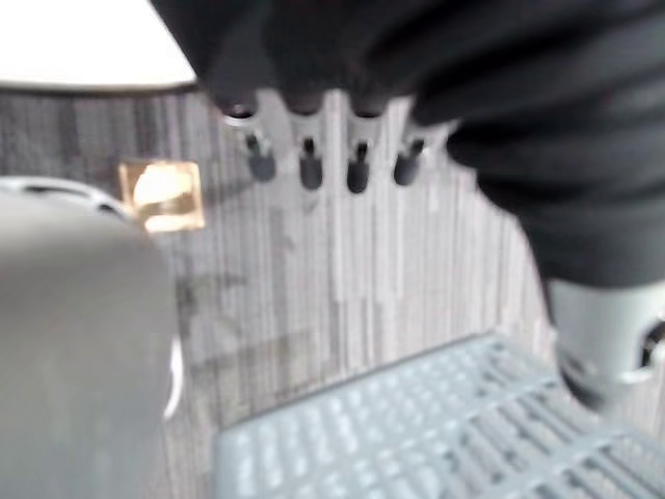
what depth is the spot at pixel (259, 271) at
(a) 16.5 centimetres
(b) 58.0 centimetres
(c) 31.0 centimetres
b
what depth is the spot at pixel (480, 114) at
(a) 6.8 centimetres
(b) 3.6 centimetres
a
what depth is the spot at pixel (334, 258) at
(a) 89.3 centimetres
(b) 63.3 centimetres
b
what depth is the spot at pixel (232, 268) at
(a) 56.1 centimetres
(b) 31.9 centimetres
a
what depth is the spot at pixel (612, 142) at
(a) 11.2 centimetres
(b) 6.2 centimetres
b
